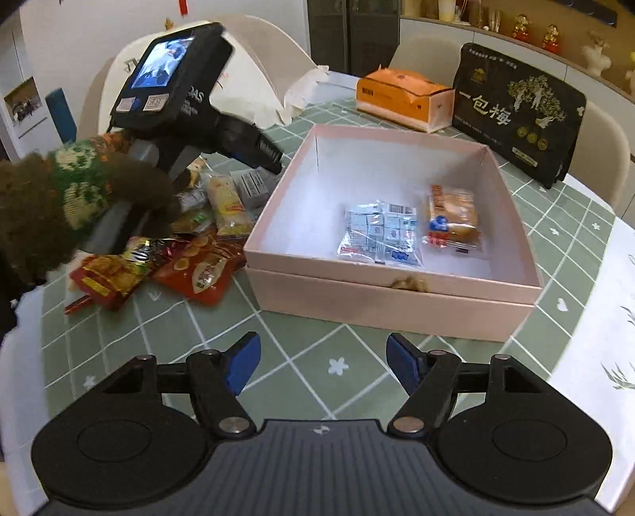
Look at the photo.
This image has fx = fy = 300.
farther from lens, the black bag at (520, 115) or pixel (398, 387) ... black bag at (520, 115)
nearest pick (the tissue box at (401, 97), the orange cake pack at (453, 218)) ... orange cake pack
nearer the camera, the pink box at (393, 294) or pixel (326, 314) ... pink box at (393, 294)
